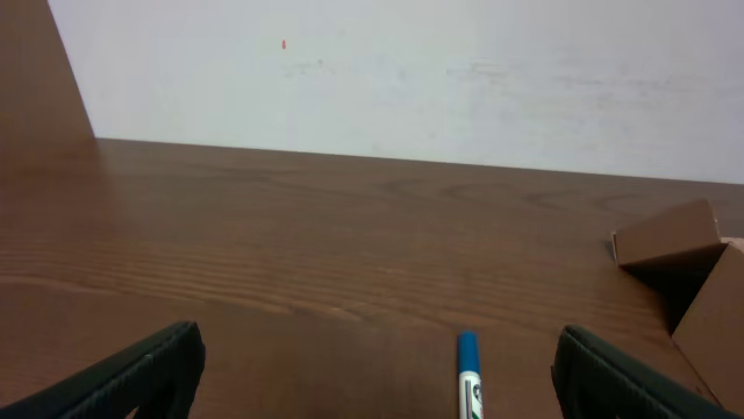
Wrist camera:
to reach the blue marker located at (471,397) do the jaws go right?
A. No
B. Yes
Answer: B. Yes
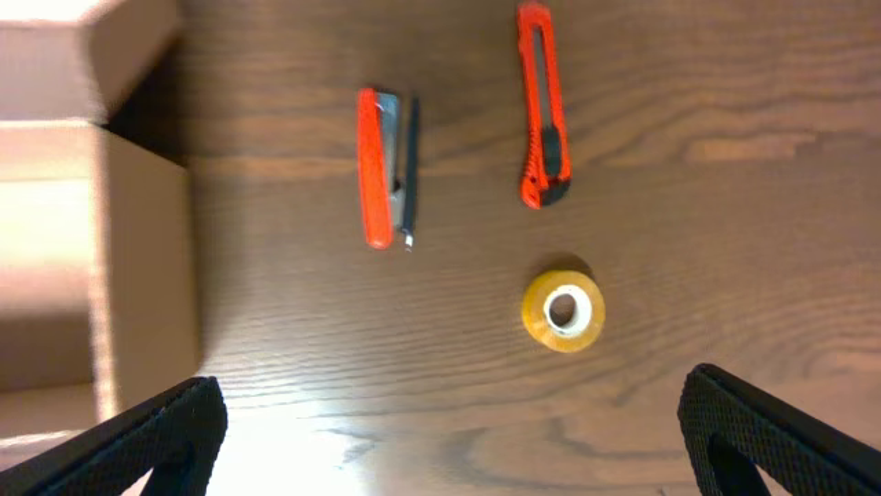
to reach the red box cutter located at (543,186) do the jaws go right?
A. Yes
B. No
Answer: A. Yes
